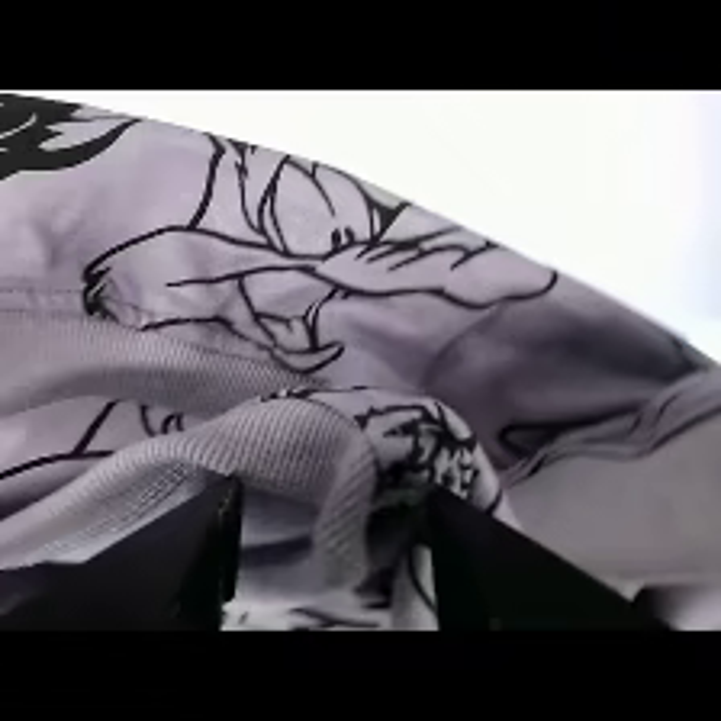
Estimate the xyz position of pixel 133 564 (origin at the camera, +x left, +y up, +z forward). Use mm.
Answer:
(35, -32, 142)

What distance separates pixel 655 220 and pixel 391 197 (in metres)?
0.08

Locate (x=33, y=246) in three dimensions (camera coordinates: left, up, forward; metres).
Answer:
(0.083, 0.046, 0.219)

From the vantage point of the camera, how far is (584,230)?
0.756ft

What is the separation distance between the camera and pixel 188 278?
227 mm

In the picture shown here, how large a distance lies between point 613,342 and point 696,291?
0.104 feet

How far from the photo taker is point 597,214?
0.23 m

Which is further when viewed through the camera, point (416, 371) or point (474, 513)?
point (416, 371)

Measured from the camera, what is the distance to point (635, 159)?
226 mm

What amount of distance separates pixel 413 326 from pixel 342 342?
2.3 centimetres

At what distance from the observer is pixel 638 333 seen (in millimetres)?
234

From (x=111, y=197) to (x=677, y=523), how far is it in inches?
7.12

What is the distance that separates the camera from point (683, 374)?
22.7 centimetres

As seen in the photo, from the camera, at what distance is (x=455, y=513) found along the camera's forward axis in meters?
0.17

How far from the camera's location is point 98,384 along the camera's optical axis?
9.02 inches

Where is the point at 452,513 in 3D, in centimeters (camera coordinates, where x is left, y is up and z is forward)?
(-3.1, -2.6, 16.7)

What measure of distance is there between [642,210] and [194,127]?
5.47 inches

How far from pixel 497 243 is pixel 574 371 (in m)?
0.05

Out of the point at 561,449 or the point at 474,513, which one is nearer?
the point at 474,513

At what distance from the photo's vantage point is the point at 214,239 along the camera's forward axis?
227 mm
